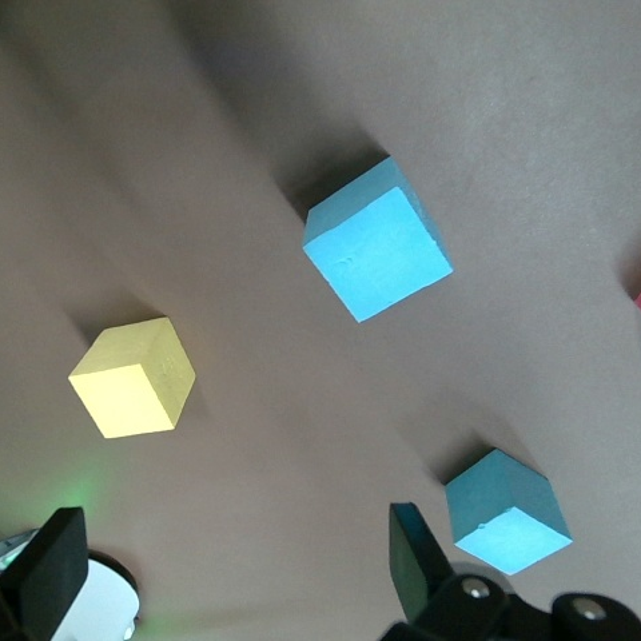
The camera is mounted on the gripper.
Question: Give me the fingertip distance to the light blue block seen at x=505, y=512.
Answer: 28.4 centimetres

